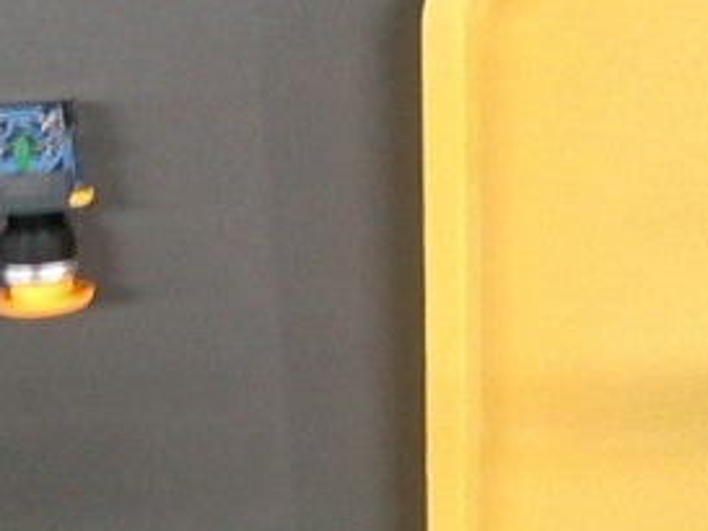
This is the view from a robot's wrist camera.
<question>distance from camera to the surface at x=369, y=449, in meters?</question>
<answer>0.419 m</answer>
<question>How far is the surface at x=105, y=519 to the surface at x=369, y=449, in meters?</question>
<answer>0.115 m</answer>
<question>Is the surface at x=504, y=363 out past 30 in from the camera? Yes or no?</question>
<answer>no</answer>
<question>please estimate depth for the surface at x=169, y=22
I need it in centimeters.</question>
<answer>36.5 cm</answer>
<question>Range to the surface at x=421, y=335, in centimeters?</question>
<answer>40.8 cm</answer>
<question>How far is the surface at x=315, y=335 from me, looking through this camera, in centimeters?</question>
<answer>40.3 cm</answer>
